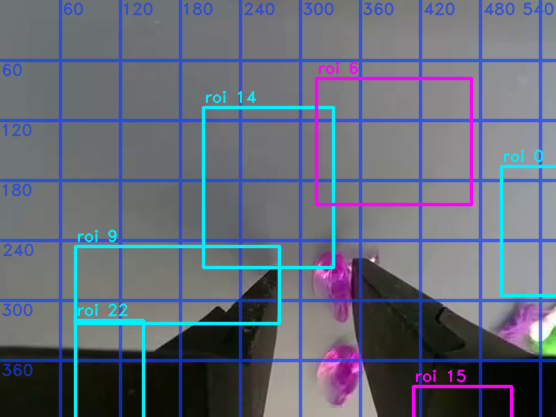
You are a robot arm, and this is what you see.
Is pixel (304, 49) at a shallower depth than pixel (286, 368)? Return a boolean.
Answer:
True
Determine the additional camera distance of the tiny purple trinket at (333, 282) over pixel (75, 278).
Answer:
3.1 centimetres
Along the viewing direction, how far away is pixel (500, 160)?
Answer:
12.5 centimetres
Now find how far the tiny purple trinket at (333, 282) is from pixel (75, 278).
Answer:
7.2 centimetres
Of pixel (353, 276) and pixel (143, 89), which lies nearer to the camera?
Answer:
Pixel (143, 89)
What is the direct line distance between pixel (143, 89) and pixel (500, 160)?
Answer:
11.3 centimetres
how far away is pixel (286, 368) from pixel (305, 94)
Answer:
9.1 centimetres
